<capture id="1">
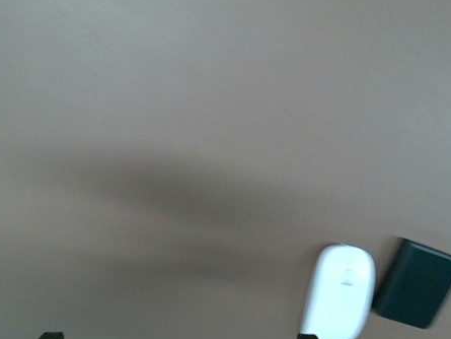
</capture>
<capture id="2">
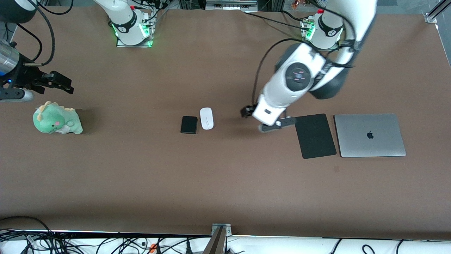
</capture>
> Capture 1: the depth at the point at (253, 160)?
That's 0.36 metres.
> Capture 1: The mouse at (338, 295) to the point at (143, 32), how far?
~0.30 metres
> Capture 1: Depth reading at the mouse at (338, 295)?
I'd say 0.38 metres.
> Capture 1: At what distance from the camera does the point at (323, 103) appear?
I'd say 0.36 metres.
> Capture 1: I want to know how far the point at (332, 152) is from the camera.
Depth: 0.37 metres.
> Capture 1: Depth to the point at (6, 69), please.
Somewhere near 0.30 metres.
